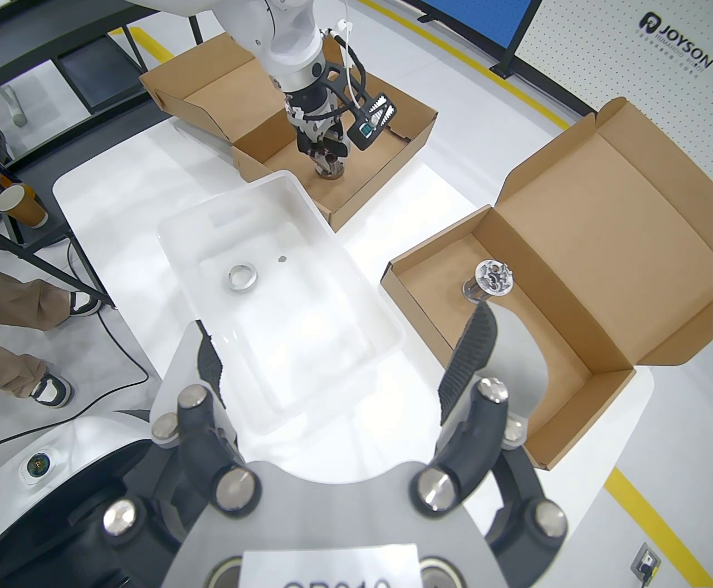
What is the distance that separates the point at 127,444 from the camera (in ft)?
1.953

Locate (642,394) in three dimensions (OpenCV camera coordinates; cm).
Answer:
(47.0, 17.1, 39.6)

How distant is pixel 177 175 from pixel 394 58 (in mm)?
1579

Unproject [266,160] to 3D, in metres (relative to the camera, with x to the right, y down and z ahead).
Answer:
(-0.164, -0.244, 0.501)

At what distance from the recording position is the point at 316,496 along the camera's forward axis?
5.5cm

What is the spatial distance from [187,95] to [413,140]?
0.455 metres

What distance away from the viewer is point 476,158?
127.3cm

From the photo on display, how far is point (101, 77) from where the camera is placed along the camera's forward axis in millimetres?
934

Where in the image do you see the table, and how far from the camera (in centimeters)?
(128,189), 46.0 centimeters

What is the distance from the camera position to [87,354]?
104.1cm

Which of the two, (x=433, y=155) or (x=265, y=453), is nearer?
(x=265, y=453)

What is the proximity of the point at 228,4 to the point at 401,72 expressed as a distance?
1.548 meters

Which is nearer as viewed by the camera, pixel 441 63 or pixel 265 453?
pixel 265 453

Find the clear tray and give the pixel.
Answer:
(353, 270)

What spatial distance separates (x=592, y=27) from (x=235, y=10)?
1760 millimetres

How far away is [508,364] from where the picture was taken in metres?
0.081

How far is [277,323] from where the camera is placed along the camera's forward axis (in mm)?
397

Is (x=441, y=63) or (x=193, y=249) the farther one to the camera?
(x=441, y=63)

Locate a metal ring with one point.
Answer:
[242, 276]

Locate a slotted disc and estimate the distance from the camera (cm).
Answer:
(493, 276), 39.2 cm

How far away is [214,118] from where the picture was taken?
45.9 centimetres
